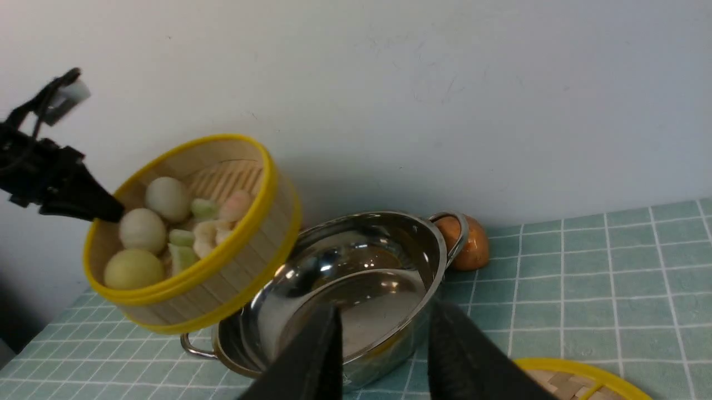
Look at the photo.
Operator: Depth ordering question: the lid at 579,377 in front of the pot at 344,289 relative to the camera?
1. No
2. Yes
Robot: 2
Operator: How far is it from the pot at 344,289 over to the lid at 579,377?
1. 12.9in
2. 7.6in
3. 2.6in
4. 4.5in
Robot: 1
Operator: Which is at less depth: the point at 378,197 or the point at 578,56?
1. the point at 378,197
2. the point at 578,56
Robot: 2
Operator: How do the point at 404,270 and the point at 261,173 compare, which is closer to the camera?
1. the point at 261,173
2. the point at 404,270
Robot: 1
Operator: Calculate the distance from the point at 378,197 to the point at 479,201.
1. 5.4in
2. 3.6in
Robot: 1
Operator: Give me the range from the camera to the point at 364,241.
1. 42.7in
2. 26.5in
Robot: 2
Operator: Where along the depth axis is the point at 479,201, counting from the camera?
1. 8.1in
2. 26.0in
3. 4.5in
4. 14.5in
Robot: 2
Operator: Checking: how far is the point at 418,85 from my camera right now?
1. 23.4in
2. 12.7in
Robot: 1
